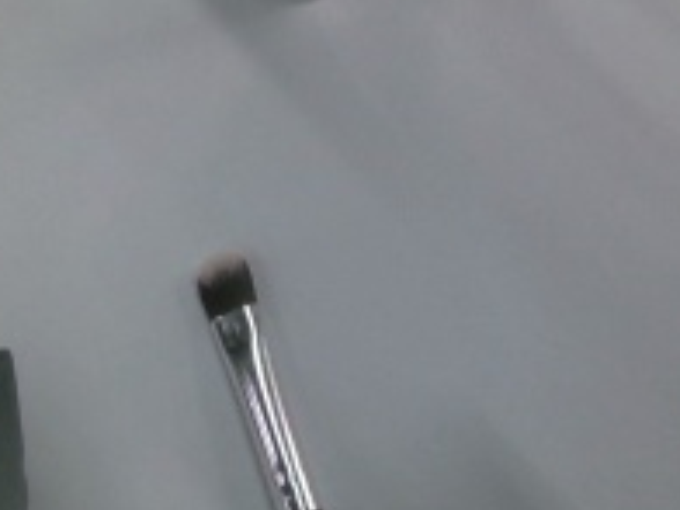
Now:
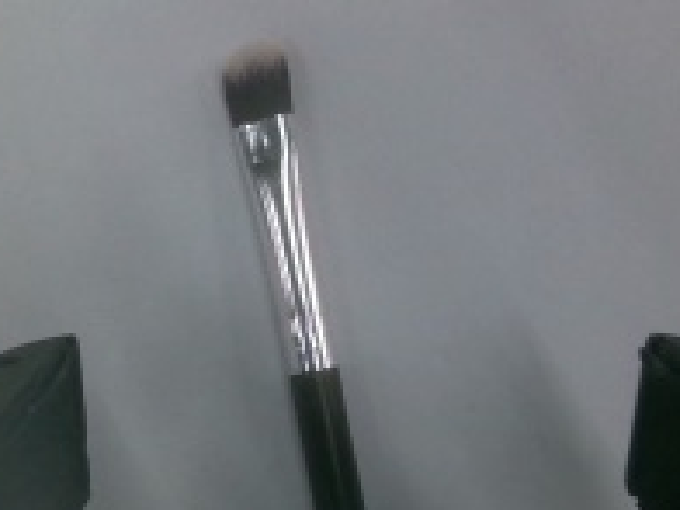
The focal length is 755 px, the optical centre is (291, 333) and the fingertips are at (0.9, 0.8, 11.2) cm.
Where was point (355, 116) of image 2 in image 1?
[309, 299]
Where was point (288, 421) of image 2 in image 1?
out of view
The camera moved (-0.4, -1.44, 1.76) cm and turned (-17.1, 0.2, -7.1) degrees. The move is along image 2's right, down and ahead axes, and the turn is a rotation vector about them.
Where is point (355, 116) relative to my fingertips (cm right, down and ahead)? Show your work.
Match in image 1: (309, 299)
Lens distortion: small
Without the rotation = (309, 299) rotated by (17.1, -0.2, 7.1) degrees = (326, 66)
Shift in y = 66 − 116 = -50 px
Pixels from centre = 66 − 333 = -267 px
Depth = (focal length × move down − pixels from centre × move ahead) ÷ shift = (755 × (-1.44) − (-267) × 1.76) ÷ (-50) = (-1087.2 − (-469.92)) ÷ (-50) = -617.28 ÷ (-50) = 12.3 cm
Right of the camera = (x − centre x) × depth ÷ focal length = (355 − 291) × 12.3 ÷ 755 = 1.0 cm
Down from the camera = (y − centre y) × depth ÷ focal length = (116 − 333) × 12.3 ÷ 755 = -3.5 cm
Offset = (right, down, depth) − fingertips = (1.0, -3.5, 12.3) − (0.9, 0.8, 11.2) = (0.1, -4.3, 1.1) cm
Would the fingertips close on that exact spot? no
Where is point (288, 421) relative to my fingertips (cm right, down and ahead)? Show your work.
Match in image 1: out of view, so can't triangulate
Depth by eye ≈ 12.0 cm
Right of the camera = (x − centre x) × depth ÷ focal length = (288 − 291) × 12.0 ÷ 755 = 0.0 cm
Down from the camera = (y − centre y) × depth ÷ focal length = (421 − 333) × 12.0 ÷ 755 = 1.4 cm
Offset = (right, down, depth) − fingertips = (0.0, 1.4, 12.0) − (0.9, 0.8, 11.2) = (-0.9, 0.6, 0.8) cm
Would the fingertips close on that exact spot? maybe
